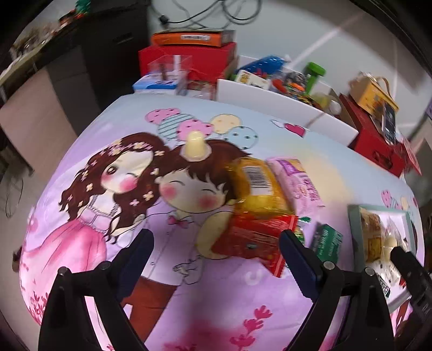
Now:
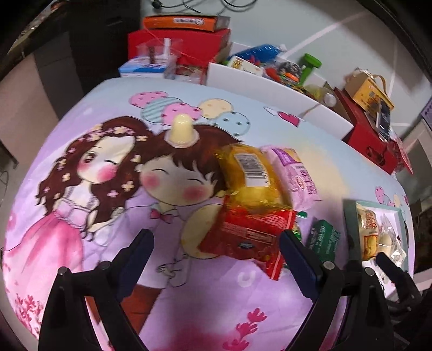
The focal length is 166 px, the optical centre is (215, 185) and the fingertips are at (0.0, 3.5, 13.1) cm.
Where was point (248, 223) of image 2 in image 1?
[254, 227]
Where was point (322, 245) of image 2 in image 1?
[324, 247]
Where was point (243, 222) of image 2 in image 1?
[249, 226]
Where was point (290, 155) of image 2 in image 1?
[293, 166]
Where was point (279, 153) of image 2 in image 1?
[283, 164]
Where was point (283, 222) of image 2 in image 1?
[286, 226]
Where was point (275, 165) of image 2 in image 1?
[280, 175]
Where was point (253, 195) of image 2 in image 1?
[257, 203]
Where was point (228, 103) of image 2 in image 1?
[236, 117]
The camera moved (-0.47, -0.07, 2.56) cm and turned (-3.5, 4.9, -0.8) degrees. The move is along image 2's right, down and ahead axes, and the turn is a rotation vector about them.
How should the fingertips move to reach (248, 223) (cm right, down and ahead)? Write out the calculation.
In image 1: (254, 227)
Lens distortion: too large to triangulate
Depth by eye: about 14.9 cm
Right of the camera: about 3.1 cm
Down from the camera: about 3.5 cm
From the fingertips = (right, down, depth) - fingertips = (3.1, 3.5, 14.9) - (0.0, 3.5, 13.1) = (3.1, 0.0, 1.8) cm
Between the fingers? no
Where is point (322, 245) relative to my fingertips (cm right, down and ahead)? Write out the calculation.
In image 1: (324, 247)
Lens distortion: too large to triangulate
Depth by eye: about 16.8 cm
Right of the camera: about 13.4 cm
Down from the camera: about 7.5 cm
From the fingertips = (right, down, depth) - fingertips = (13.4, 7.5, 16.8) - (0.0, 3.5, 13.1) = (13.4, 4.0, 3.7) cm
Between the fingers? no
